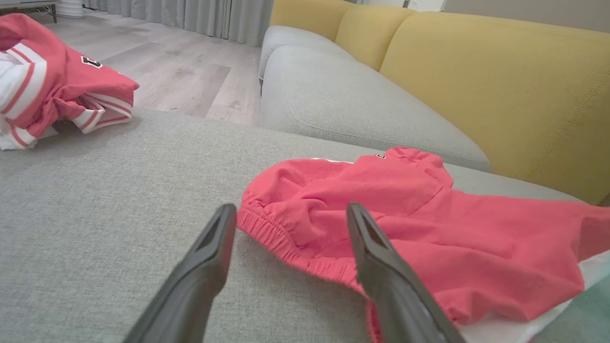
[request] distance from camera to the point at 467,188? Roughly is fine.
[reply] 39 cm.
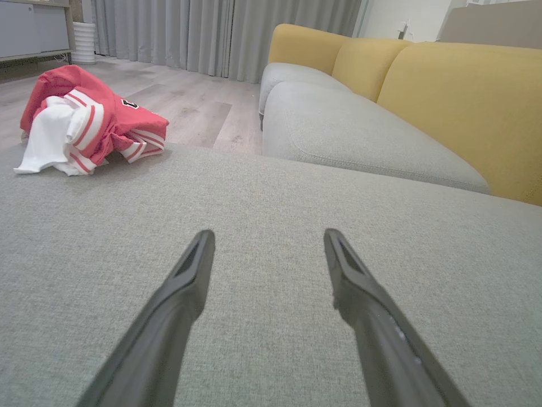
[request] distance from camera to the yellow backrest near 499,113? Roughly is fine.
[reply] 78 cm.
